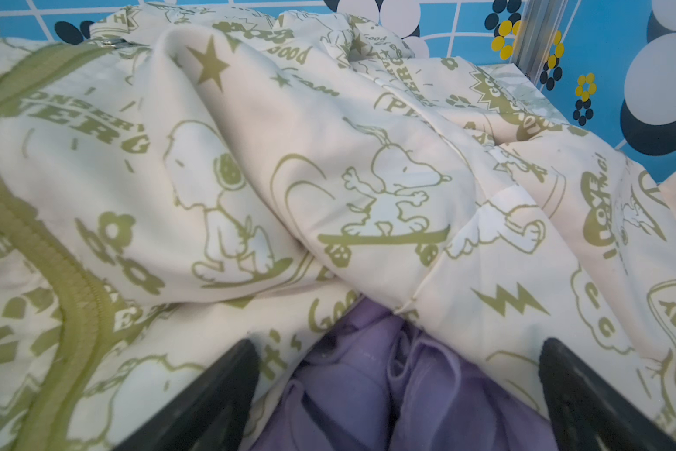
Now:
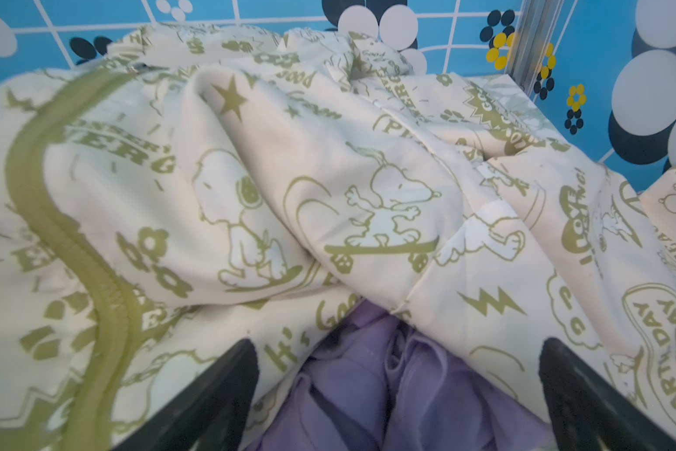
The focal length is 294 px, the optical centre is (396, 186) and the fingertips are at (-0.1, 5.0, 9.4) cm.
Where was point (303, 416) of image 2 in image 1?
[294, 429]
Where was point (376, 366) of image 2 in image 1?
[377, 373]
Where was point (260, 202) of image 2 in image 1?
[242, 183]
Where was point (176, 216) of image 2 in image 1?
[147, 201]
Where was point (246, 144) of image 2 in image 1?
[227, 118]
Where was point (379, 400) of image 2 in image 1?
[381, 411]
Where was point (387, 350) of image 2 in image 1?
[390, 355]
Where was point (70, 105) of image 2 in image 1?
[30, 77]
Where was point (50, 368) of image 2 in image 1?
[4, 375]
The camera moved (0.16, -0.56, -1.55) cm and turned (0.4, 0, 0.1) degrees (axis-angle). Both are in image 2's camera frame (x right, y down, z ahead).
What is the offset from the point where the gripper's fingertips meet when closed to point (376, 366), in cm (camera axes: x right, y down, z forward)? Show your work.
Match in image 1: (377, 373)
Lens distortion: small
With the camera's turn undone = (377, 373) rotated by (-0.4, 0, -0.1) degrees = (377, 376)
Disparity in y = 376 - 366 = 10 px
Pixels from centre = 376 - 186 = 190 px
Depth = (focal length * move down - pixels from centre * move ahead) / disparity = (294 * (-0.56) - 190 * (-1.55)) / 10 = (-164.64 - (-294.5)) / 10 = 129.86 / 10 = 13.0 cm
Right of the camera ≈ -0.9 cm
Down from the camera ≈ 7.6 cm
From the fingertips = (right, down, depth) - fingertips = (-0.9, 7.6, 13.0) - (-0.1, 5.0, 9.4) = (-0.8, 2.6, 3.6) cm
If I closed now, would that point be between the fingertips? no
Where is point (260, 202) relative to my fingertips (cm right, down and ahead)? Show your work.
Match in image 1: (242, 183)
Lens distortion: small
With the camera's turn undone = (242, 183) rotated by (-0.4, 0, -0.1) degrees = (242, 185)
Disparity in x = 242 - 260 = -18 px
Pixels from centre = 242 - 396 = -154 px
Depth = (focal length * move right - pixels from centre * move ahead) / disparity = (294 * 0.16 - (-154) * (-1.55)) / (-18) = (47.04 - 238.7) / (-18) = -191.66 / (-18) = 10.6 cm
Right of the camera = (x - centre x) * depth / focal length = (260 - 396) * 10.6 / 294 = -4.9 cm
Down from the camera = (y - centre y) * depth / focal length = (202 - 186) * 10.6 / 294 = 0.6 cm
From the fingertips = (right, down, depth) - fingertips = (-4.9, 0.6, 10.6) - (-0.1, 5.0, 9.4) = (-4.8, -4.4, 1.2) cm
If I closed now, would that point be between the fingertips? no
